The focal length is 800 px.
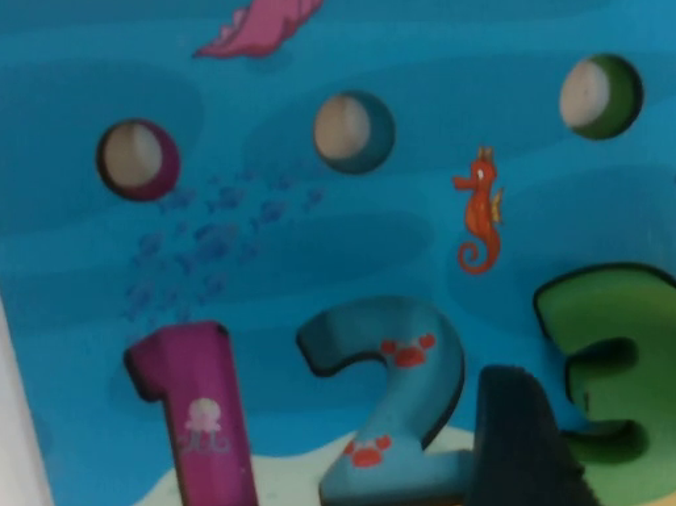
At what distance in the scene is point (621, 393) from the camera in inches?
4.92

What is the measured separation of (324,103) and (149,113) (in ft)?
0.09

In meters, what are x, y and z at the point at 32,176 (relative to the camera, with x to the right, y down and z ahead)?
(-0.047, -0.012, 0.127)

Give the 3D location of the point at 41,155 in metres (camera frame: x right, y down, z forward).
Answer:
(-0.046, -0.015, 0.126)

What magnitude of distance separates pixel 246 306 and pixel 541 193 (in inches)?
1.99

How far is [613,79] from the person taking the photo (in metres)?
0.12

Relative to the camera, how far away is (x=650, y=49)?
0.399 feet

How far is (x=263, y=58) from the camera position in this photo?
0.402ft

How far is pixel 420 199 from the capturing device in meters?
0.13

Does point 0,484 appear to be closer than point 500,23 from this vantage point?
No

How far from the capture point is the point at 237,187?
12.7 cm

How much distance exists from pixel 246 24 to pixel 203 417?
0.06m

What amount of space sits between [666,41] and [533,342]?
5.1 centimetres

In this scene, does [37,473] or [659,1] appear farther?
[37,473]

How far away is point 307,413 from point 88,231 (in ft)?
0.15

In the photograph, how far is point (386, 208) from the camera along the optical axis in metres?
0.13

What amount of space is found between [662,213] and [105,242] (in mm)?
88

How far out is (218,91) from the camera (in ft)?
0.41

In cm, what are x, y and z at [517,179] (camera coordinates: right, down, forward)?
(2.8, -1.2, 12.5)

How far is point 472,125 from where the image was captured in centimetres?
12.4
